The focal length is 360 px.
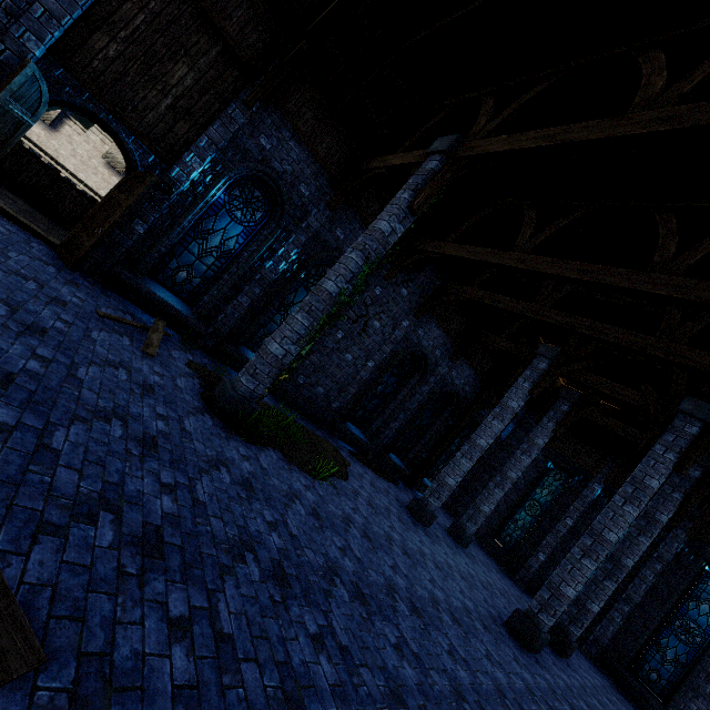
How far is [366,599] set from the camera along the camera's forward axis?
477 centimetres

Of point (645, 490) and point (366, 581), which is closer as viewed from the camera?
point (366, 581)

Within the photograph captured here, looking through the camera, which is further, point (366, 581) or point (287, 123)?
point (287, 123)

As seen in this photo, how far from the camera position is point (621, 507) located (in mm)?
8562

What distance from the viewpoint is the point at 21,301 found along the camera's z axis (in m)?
4.82

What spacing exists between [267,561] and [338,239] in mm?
8835

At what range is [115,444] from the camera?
371 centimetres

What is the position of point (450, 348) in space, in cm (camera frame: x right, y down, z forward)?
(397, -25, 1467)

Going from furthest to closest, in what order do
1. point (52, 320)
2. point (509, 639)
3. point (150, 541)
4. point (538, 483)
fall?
point (538, 483), point (509, 639), point (52, 320), point (150, 541)

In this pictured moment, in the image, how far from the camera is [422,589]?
657 centimetres

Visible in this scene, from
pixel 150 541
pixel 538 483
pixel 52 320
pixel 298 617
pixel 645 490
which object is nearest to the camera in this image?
pixel 150 541

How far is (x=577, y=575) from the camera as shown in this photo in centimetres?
835

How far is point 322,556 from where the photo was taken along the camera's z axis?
192 inches

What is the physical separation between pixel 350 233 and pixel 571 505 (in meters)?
15.1

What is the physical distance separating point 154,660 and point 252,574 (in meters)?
1.38

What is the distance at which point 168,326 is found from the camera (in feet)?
30.2

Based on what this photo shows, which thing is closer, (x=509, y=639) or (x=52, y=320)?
(x=52, y=320)

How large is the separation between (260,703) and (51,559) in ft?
5.62

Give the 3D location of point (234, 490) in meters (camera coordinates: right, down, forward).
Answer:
(-1.58, 1.79, 4.66)

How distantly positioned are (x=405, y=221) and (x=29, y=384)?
627 centimetres

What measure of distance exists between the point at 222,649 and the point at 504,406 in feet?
35.8

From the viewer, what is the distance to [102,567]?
2.48 metres

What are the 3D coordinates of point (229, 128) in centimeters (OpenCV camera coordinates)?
(-293, -527, 825)
